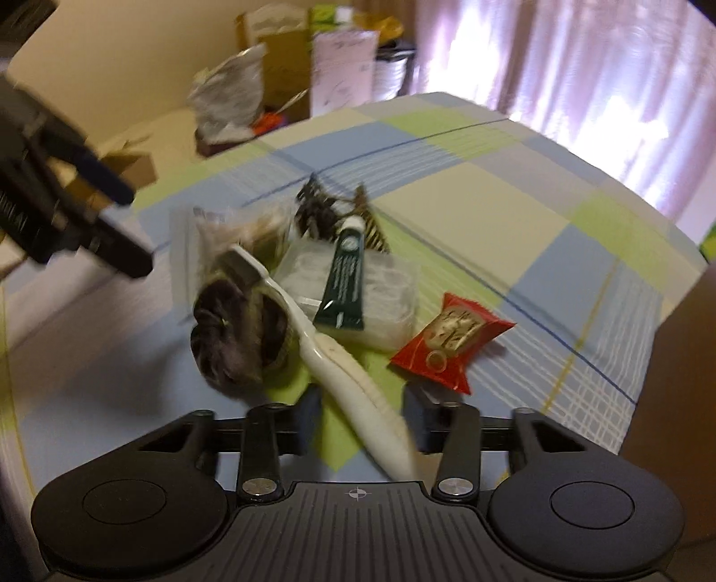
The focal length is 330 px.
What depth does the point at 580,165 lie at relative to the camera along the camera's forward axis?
1.338ft

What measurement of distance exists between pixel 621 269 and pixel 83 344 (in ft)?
1.53

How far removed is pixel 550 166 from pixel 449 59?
3.516 ft

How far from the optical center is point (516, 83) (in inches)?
37.32

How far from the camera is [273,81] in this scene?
34.55 inches

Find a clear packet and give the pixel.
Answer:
(389, 287)

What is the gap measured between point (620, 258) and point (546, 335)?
0.577ft

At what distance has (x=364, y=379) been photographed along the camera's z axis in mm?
135

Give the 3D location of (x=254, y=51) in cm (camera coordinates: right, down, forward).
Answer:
(-28.6, -73.7, 71.4)

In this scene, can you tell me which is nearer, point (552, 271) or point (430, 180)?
point (552, 271)

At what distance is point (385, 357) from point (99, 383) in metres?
0.18

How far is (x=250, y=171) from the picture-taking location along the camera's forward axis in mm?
307

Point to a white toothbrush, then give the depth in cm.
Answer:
[340, 358], 13.9 cm

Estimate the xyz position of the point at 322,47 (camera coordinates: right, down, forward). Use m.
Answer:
(-0.096, -0.780, 0.770)

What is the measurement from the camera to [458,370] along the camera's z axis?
0.17 metres

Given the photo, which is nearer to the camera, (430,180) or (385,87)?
(430,180)

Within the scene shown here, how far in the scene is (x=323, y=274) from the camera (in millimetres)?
186

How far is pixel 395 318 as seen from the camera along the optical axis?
175 mm

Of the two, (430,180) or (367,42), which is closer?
(430,180)
